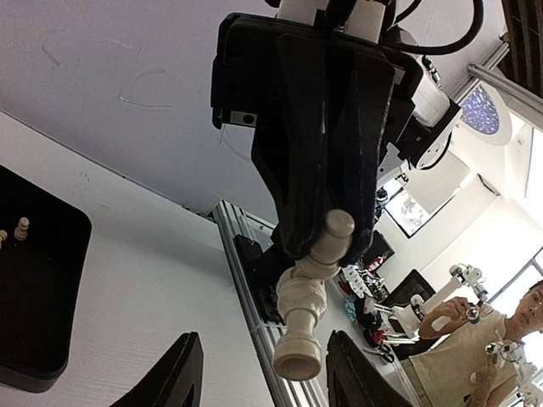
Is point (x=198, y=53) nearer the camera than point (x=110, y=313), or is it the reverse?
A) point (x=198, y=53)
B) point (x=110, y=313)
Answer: B) point (x=110, y=313)
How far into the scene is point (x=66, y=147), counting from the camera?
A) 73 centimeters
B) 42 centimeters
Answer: B) 42 centimeters
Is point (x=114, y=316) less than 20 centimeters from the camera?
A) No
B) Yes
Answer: A) No
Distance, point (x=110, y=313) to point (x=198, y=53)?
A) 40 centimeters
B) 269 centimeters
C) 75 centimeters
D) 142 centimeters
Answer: A) 40 centimeters
